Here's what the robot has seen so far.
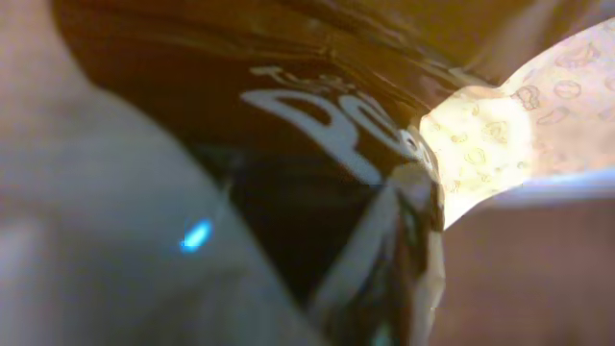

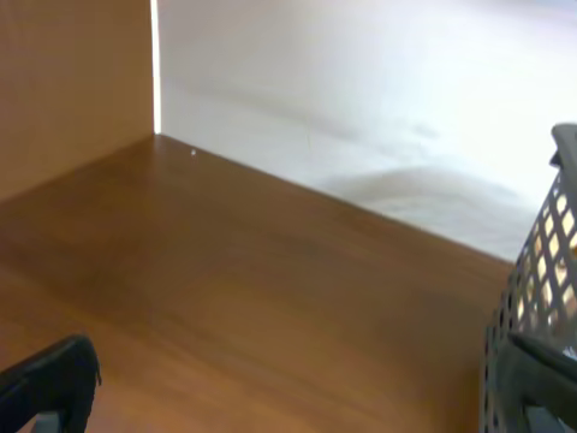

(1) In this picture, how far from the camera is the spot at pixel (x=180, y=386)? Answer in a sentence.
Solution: In camera coordinates, the spot at pixel (x=180, y=386) has a depth of 0.376 m.
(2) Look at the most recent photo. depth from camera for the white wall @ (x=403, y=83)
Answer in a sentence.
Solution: The distance between the lens and the white wall @ (x=403, y=83) is 0.587 m.
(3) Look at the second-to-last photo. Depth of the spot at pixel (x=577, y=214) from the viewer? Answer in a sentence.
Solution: The range from the camera to the spot at pixel (x=577, y=214) is 0.483 m.
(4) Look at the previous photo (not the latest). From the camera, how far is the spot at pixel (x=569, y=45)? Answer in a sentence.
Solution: The z-distance from the camera to the spot at pixel (x=569, y=45) is 0.143 m.
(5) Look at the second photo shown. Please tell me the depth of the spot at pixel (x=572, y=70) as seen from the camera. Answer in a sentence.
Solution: The distance from the camera to the spot at pixel (x=572, y=70) is 0.496 m.
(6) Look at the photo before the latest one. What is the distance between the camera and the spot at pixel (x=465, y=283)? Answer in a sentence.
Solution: The spot at pixel (x=465, y=283) has a depth from the camera of 0.476 m.
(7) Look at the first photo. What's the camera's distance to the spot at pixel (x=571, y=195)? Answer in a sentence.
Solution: As far as I can tell, the spot at pixel (x=571, y=195) is 0.508 m from the camera.
